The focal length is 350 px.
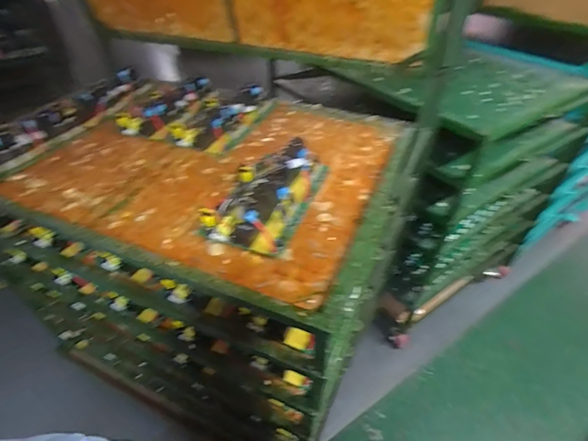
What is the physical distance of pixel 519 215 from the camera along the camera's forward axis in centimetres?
116.2

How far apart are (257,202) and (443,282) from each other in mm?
927

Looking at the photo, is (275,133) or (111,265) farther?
(275,133)

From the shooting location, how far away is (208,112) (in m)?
0.750

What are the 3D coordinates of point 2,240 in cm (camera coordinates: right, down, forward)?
(-58.0, 4.0, 69.8)

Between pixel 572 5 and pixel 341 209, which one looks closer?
pixel 341 209

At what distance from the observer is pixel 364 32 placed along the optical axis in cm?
68.3

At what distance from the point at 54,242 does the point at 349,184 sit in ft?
1.893

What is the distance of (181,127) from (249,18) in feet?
1.001

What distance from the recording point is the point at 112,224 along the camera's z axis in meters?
0.557

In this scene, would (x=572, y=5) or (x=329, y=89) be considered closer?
(x=572, y=5)

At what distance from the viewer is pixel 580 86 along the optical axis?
929 mm

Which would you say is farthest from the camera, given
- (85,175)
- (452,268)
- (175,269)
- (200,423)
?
(452,268)

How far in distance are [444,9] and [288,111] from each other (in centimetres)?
37.2

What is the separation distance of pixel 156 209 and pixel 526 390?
4.348 feet

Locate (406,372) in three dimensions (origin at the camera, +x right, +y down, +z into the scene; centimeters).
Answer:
(41.4, 56.2, 129.8)

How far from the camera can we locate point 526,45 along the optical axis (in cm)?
167.9

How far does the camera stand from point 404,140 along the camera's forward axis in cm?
71.6

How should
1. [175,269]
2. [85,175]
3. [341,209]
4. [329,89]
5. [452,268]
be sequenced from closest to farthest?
[175,269] < [341,209] < [85,175] < [452,268] < [329,89]

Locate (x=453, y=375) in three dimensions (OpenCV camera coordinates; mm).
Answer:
(531, 515, 1165)

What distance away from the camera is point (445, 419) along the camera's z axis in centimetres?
106.3

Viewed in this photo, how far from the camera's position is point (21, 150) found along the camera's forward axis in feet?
2.233

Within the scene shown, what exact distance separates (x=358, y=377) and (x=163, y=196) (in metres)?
1.050
